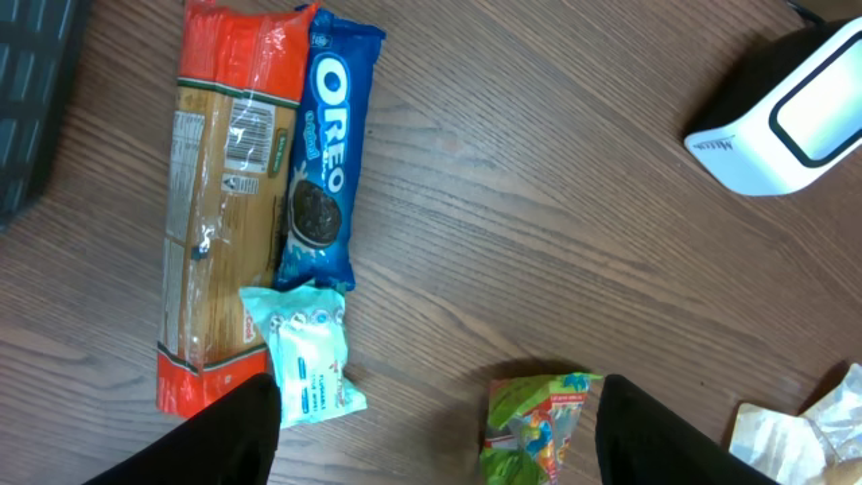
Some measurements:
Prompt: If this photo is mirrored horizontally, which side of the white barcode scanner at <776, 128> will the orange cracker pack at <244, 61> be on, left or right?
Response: right

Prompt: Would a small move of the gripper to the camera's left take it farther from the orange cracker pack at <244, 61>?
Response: no

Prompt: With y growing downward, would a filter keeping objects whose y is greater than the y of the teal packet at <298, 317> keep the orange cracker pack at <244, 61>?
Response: no

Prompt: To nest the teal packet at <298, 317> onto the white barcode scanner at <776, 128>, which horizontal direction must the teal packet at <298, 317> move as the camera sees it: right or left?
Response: right

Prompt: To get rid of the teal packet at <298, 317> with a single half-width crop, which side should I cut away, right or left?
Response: left

